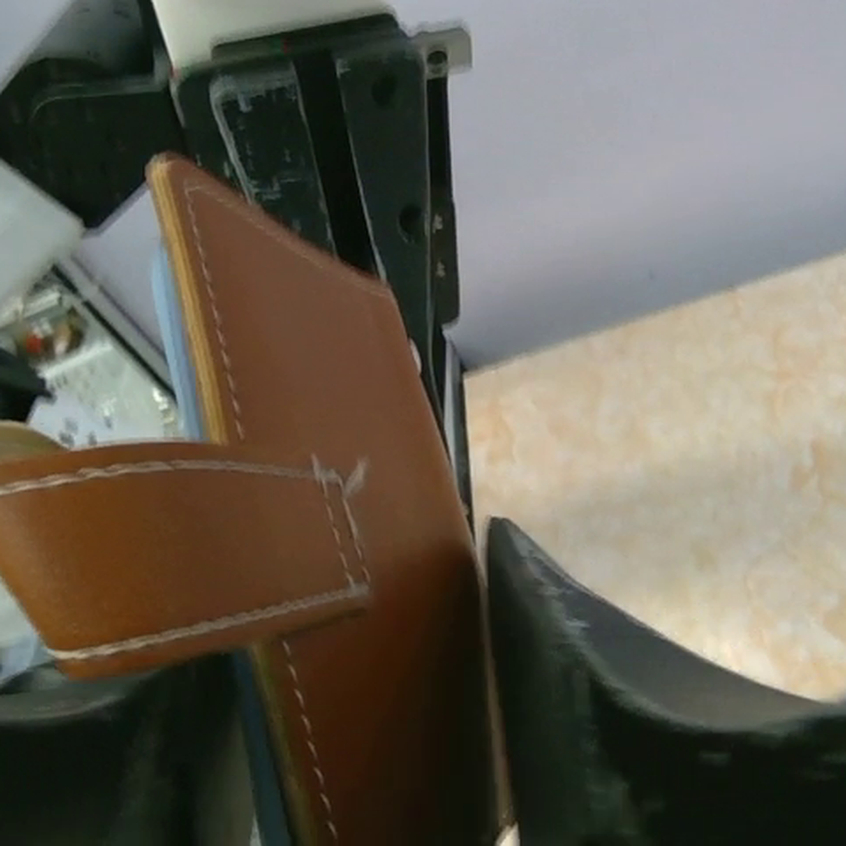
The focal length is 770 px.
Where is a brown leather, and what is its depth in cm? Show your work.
Location: (124, 612)
Edges: (139, 669), (160, 442)
Size in pixels = sqrt((160 - 139)**2 + (669 - 442)**2) = 228 px
True size ~ 2.1 cm
Depth = focal length * true size / size in pixels = 770 * 2.1 / 228 = 7.1 cm
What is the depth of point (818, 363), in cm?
59.8
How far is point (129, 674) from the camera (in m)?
0.076
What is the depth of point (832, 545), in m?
0.508
